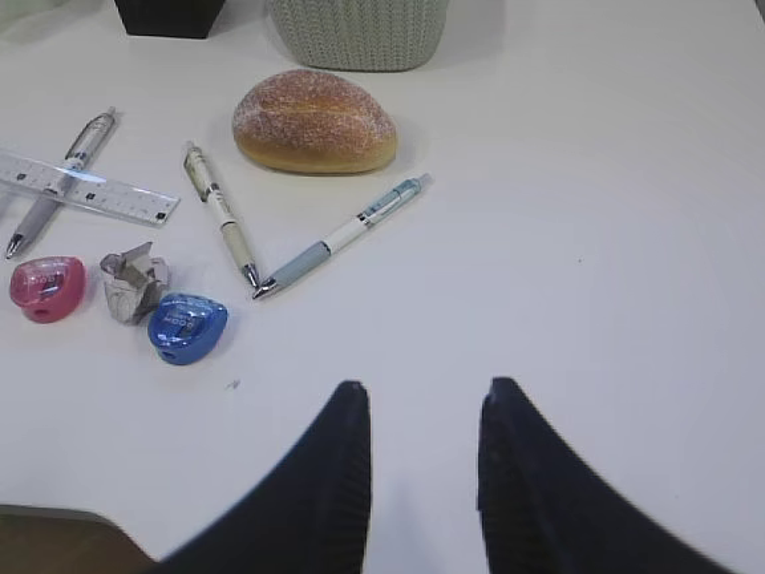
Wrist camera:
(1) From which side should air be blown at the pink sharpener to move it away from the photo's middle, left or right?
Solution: Right
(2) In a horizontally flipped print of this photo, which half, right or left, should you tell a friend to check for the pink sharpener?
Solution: Right
